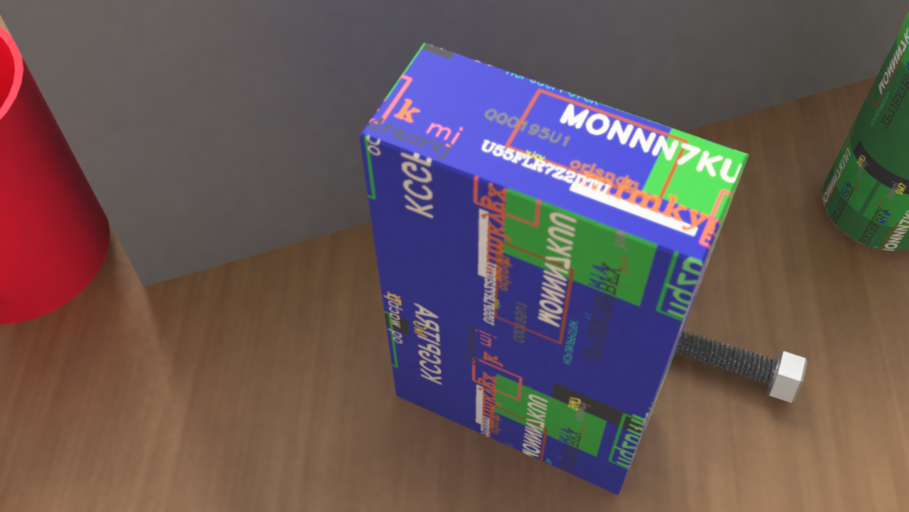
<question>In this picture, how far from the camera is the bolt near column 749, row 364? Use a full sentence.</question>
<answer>The distance between the lens and the bolt near column 749, row 364 is 0.400 m.</answer>
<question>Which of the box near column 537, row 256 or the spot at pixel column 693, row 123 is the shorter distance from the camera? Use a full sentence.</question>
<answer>Of the box near column 537, row 256 and the spot at pixel column 693, row 123, the shallower in depth is the box near column 537, row 256.</answer>
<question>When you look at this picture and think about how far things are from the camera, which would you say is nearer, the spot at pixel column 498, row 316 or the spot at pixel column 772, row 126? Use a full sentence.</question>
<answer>Checking the spot at pixel column 498, row 316 against the spot at pixel column 772, row 126, the one with less depth is the spot at pixel column 498, row 316.</answer>
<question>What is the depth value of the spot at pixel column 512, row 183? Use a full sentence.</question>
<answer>The estimated depth of the spot at pixel column 512, row 183 from the camera is 0.259 m.</answer>
